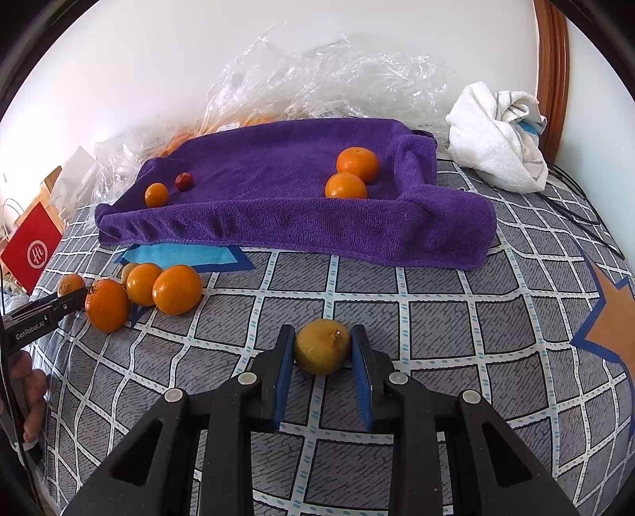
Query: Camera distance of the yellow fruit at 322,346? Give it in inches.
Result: Depth: 4.1 inches.
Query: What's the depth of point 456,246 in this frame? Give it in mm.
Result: That's 136 millimetres.
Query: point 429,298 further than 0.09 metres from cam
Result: Yes
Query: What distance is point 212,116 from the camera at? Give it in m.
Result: Roughly 0.355 metres.
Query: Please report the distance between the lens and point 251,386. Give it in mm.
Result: It's roughly 71 millimetres from the lens.
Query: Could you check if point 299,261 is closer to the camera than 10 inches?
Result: Yes
